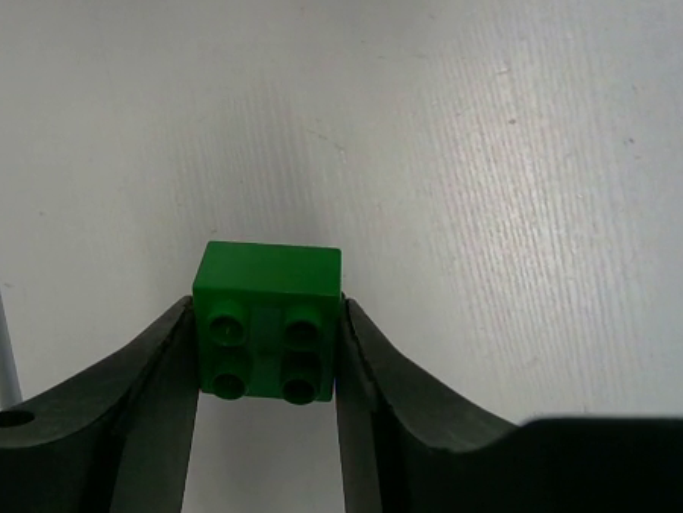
1. please estimate depth for the white table at (538, 176)
It's 29.1 centimetres away.
2. Who's closer to the camera, the green lego at (267, 322) or the point at (358, 229)?
It's the green lego at (267, 322).
3. Of the two, the point at (626, 280) and the point at (14, 437), which one is farther back?
Farther: the point at (626, 280)
4. I need to know: is the point at (175, 501) nearer the camera than the point at (73, 190) is? Reply YES or NO.
YES.
5. So how far away from us is the point at (682, 304) in this picture?
It's roughly 28.7 centimetres from the lens.
6. 20 centimetres — is the point at (650, 377) closer than that to the camera? Reply YES or NO.
NO.
